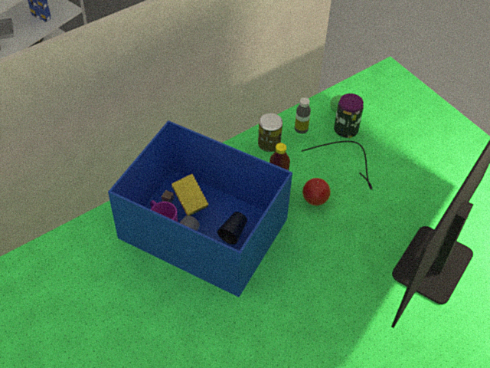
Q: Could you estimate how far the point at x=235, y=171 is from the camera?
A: 2.01 m.
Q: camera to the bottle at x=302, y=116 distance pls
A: 2.22 m.
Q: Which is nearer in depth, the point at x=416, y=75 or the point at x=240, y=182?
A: The point at x=240, y=182.
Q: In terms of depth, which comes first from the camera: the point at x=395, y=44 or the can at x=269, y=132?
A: The can at x=269, y=132.
